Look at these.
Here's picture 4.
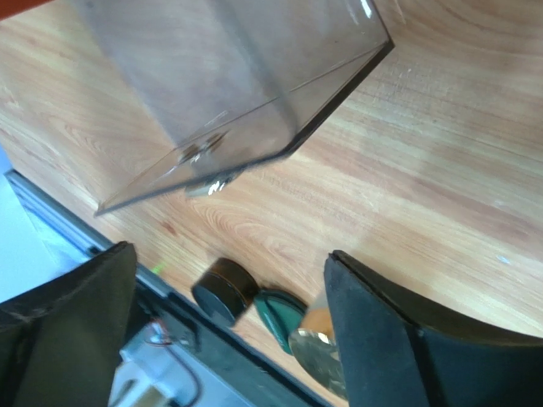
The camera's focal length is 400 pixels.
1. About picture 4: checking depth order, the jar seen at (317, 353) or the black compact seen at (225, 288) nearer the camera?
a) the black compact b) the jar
b)
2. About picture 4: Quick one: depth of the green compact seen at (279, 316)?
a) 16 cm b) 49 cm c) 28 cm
c)
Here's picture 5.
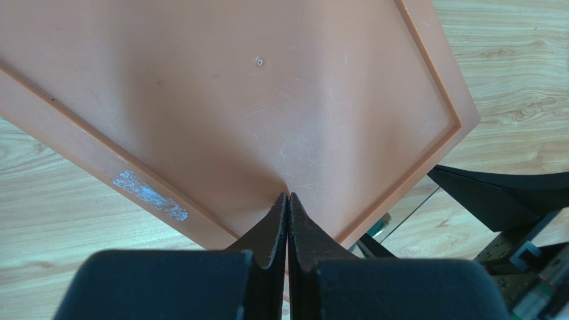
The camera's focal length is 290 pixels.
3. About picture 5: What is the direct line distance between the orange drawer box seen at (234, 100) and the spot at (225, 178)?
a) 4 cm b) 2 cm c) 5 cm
a)
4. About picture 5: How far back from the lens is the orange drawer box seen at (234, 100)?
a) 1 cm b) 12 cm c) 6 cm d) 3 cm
b)
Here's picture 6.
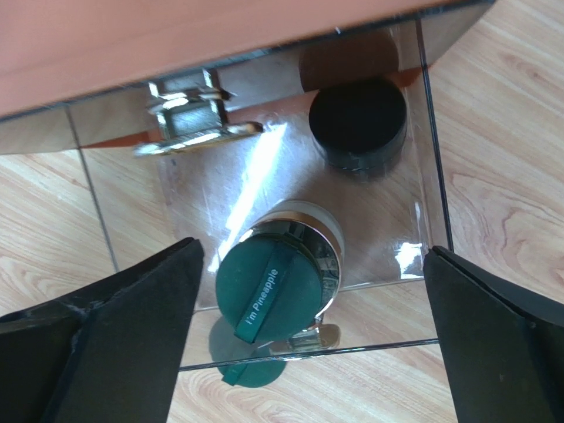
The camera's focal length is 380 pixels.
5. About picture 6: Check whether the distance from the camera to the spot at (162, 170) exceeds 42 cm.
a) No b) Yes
a)
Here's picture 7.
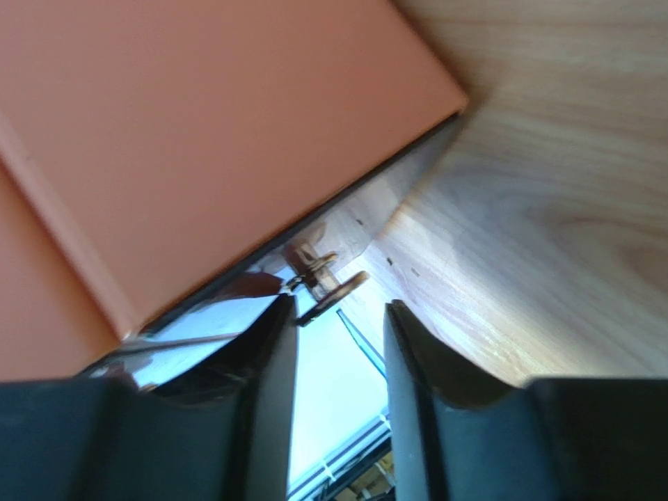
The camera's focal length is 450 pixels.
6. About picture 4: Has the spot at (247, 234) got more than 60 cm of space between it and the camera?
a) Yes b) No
b)
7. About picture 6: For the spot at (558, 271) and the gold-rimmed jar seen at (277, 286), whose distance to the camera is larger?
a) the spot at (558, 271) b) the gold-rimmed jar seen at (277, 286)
a)
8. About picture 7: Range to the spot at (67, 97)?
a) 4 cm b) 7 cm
b)
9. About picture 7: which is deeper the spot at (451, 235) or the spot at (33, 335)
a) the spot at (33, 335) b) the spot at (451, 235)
b)
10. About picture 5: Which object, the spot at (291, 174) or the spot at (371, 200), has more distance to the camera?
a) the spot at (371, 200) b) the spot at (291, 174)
a)
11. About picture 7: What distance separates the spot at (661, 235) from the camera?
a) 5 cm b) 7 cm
b)
